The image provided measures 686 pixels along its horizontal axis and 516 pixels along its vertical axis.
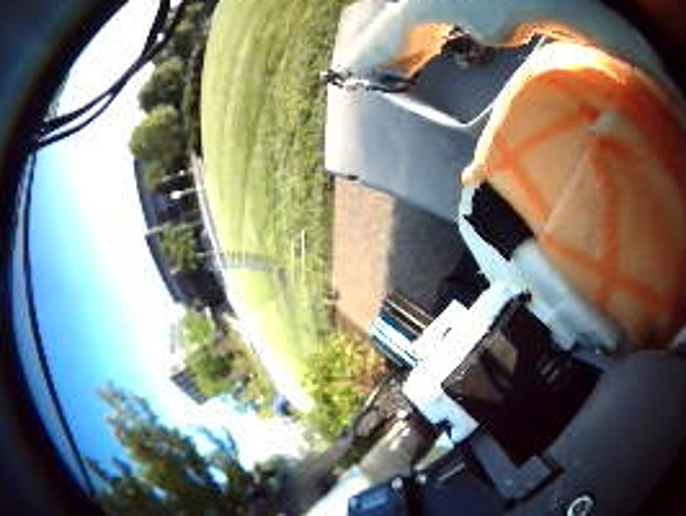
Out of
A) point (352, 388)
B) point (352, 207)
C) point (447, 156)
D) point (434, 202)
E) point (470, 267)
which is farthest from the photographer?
point (352, 388)

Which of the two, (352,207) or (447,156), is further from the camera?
(352,207)

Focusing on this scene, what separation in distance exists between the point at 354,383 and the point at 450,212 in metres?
1.881

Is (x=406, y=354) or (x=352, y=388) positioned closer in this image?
(x=406, y=354)

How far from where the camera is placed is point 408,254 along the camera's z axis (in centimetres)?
118.8

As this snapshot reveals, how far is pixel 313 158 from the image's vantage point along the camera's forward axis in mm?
1565

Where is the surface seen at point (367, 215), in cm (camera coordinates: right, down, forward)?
(16.7, -29.9, 135.4)

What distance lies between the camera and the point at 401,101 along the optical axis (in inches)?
9.08

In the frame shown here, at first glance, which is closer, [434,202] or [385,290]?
[434,202]

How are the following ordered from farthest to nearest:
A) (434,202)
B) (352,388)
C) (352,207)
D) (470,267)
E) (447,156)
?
(352,388) → (352,207) → (470,267) → (434,202) → (447,156)

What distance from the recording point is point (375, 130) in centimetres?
45.9

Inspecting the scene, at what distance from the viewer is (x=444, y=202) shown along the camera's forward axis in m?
0.399

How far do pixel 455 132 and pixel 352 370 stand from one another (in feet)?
6.809

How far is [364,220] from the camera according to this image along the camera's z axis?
1.390m

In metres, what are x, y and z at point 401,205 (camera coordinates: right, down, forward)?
(0.335, -0.314, 1.105)

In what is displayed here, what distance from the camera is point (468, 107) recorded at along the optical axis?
263mm

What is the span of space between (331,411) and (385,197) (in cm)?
194.3

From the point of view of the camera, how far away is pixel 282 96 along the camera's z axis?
160.7cm

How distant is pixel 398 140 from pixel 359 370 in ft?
6.593

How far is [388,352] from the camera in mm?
446

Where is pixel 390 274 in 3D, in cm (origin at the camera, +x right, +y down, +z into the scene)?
(34.0, 12.0, 137.9)

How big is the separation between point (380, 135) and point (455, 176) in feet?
0.735

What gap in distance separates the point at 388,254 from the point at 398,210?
1.068ft
